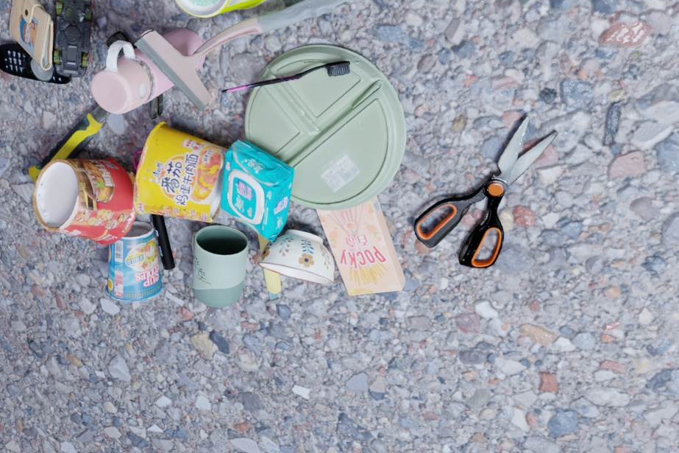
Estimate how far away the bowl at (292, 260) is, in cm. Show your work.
Opposite edges: (262, 251), (335, 269)
Actual span across the line of sight ≈ 10.8 cm
Span in the image = √((335 − 262)² + (269 − 251)²) = 75 px
Focal length ≈ 680 px
Distance from the camera = focal length × actual span / span in the image = 680 × 10.8 / 75 = 97.9 cm
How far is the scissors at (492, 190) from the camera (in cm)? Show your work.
Opposite edges: (528, 121), (458, 256)
Actual span across the line of sight ≈ 19.7 cm
Span in the image = √((528 − 458)² + (256 − 121)²) = 152 px
Distance from the camera = focal length × actual span / span in the image = 680 × 19.7 / 152 = 88.1 cm
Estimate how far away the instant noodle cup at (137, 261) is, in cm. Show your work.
Opposite edges: (135, 220), (134, 301)
Actual span across the line of sight ≈ 13.2 cm
Span in the image = √((135 − 134)² + (301 − 220)²) = 81 px
Distance from the camera = focal length × actual span / span in the image = 680 × 13.2 / 81 = 110.8 cm
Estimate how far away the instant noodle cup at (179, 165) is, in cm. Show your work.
Opposite edges: (164, 122), (152, 214)
Actual span across the line of sight ≈ 13.3 cm
Span in the image = √((164 − 152)² + (214 − 122)²) = 93 px
Distance from the camera = focal length × actual span / span in the image = 680 × 13.3 / 93 = 97.2 cm
